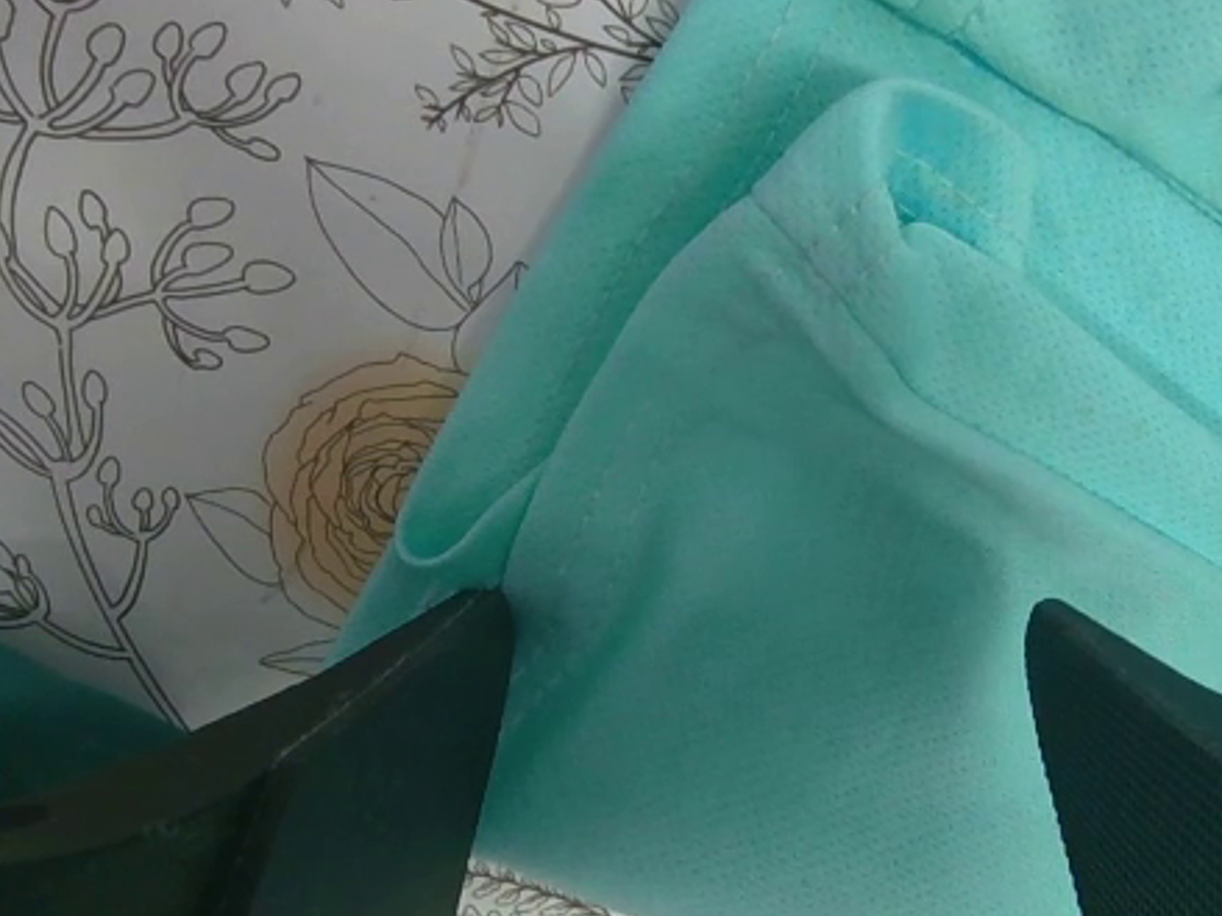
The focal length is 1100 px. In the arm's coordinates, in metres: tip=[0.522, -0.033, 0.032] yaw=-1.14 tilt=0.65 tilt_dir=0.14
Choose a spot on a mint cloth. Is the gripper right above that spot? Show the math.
Mint cloth: pixel (1128, 215)
Going straight down, the gripper lands at: (755, 615)
Error right in the image ≈ 0.054 m
Error up in the image ≈ 0.055 m
Image right, in the arm's axes = (cos(yaw), sin(yaw)) = (cos(-1.14), sin(-1.14)) = (0.418, -0.909)
Image up, in the arm's axes = (-sin(yaw), cos(yaw)) = (0.909, 0.418)
Move = error right · image right + error up · image up = 0.054 · (0.418, -0.909) + 0.055 · (0.909, 0.418) = (0.073, -0.026) m
Target = tip + move = (0.522, -0.033) + (0.073, -0.026) = (0.595, -0.059) m
Distance to move = √(0.073² + (-0.026)²) = 0.077 m
Lined up (within 0.02 m)? 0.077 ≥ 0.02, so no
